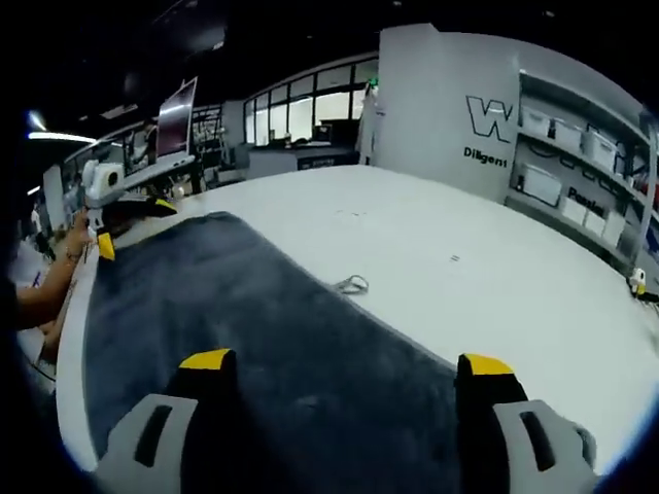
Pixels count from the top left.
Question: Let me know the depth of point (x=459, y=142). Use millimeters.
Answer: 1934 millimetres

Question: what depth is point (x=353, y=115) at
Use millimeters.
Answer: 3279 millimetres

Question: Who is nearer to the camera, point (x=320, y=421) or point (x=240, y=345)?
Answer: point (x=320, y=421)

